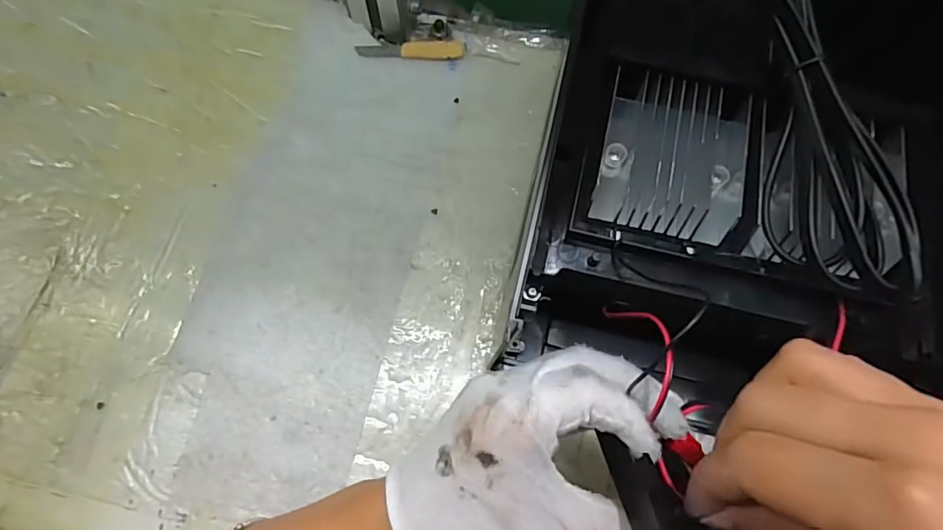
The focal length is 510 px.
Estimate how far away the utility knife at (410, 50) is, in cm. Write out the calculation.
Edge pixels: (355, 50), (465, 50)
True size parallel to the image plane: about 8.4 cm
Apparent size = 465 - 355 = 110 px
Distance from the camera = focal length * true size / apparent size = 510 * 8.4 / 110 = 38.9 cm
